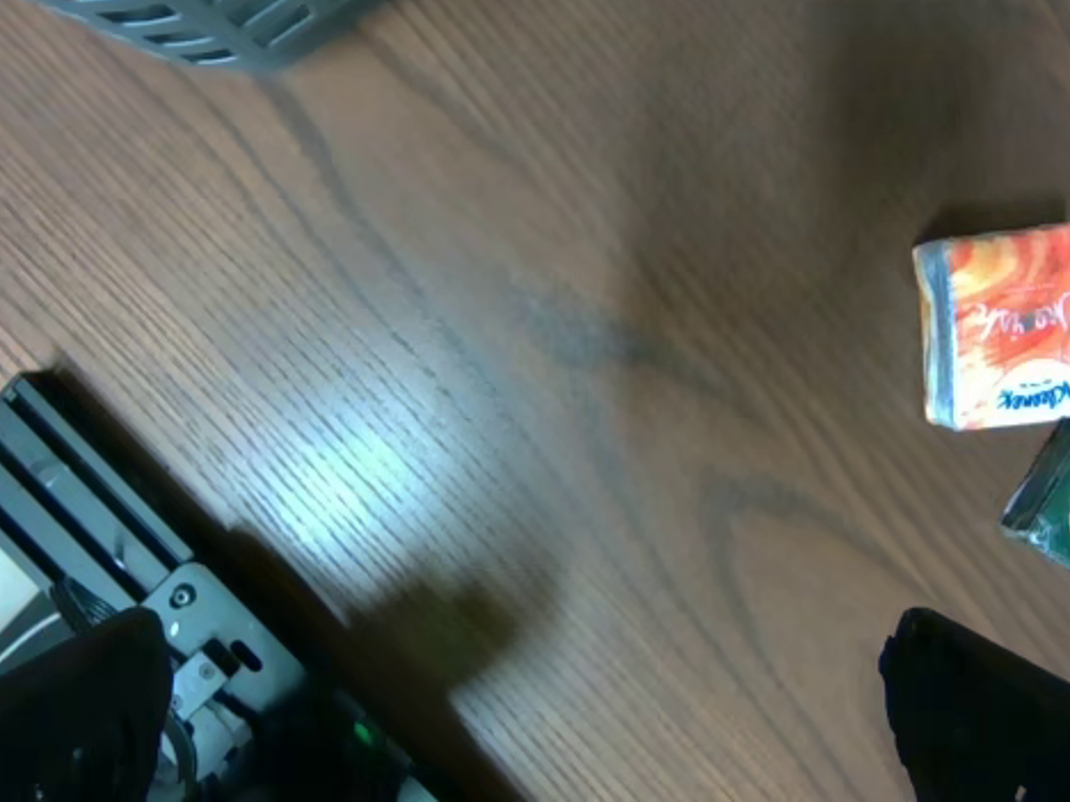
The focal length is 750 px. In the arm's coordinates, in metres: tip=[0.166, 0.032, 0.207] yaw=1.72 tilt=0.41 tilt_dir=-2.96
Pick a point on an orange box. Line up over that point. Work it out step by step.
Orange box: at (1000, 279)
Going straight down, the gripper lands at: (523, 446)
Error right in the image ~ 0.175 m
Error up in the image ~ 0.068 m
Image right, in the arm's axes = (cos(yaw), sin(yaw)) = (cos(1.72), sin(1.72)) = (-0.149, 0.989)
Image up, in the arm's axes = (-sin(yaw), cos(yaw)) = (-0.989, -0.149)
Move = error right * image right + error up * image up = 0.175 * (-0.149, 0.989) + 0.068 * (-0.989, -0.149) = (-0.093, 0.163) m
New position = tip + move = (0.166, 0.032) + (-0.093, 0.163) = (0.073, 0.195) m
Length of the move = sqrt((-0.093)**2 + 0.163**2) = 0.188 m
Lined up before the move (within 0.02 m)? 0.188 >= 0.02, so no
